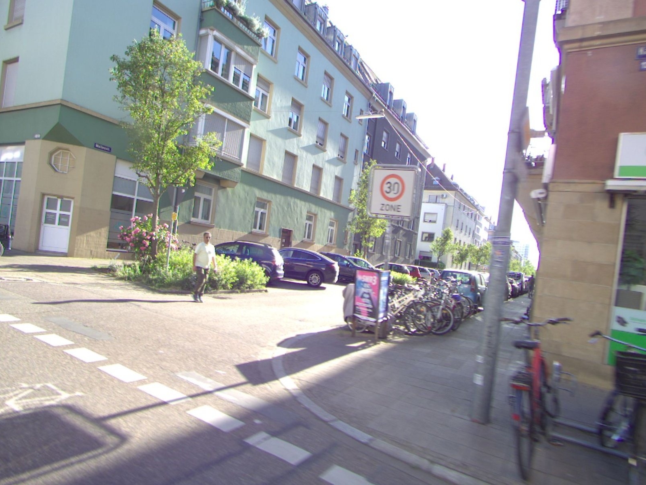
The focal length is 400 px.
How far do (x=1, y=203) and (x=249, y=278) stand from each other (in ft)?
36.9

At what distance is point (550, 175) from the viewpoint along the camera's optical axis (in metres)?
6.48

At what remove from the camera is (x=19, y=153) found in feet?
50.5

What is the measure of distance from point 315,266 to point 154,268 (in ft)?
24.3

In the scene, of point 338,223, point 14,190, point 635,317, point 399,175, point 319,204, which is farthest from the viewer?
point 338,223

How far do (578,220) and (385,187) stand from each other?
3.08m

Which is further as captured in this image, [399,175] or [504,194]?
[399,175]

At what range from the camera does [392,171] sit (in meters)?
7.37

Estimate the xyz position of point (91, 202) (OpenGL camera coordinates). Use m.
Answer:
(-8.77, 1.44, -14.81)

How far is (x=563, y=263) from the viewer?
604cm

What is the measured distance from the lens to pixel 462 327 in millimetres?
10259

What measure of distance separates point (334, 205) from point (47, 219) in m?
20.2

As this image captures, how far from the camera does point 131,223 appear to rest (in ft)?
54.3

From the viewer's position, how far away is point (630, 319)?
18.7 feet

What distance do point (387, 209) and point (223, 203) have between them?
14966 mm

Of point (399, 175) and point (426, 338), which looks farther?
point (426, 338)

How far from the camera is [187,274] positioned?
11871 mm

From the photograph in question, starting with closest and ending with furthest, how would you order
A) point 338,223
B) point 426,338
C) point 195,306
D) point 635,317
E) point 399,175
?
point 635,317
point 399,175
point 426,338
point 195,306
point 338,223

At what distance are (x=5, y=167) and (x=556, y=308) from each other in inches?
770

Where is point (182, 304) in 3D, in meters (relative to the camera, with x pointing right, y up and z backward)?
(-3.12, -1.33, -8.70)

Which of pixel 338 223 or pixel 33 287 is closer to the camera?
pixel 33 287

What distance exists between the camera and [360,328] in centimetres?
859

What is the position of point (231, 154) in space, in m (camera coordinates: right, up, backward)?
(-4.59, 4.27, -20.01)
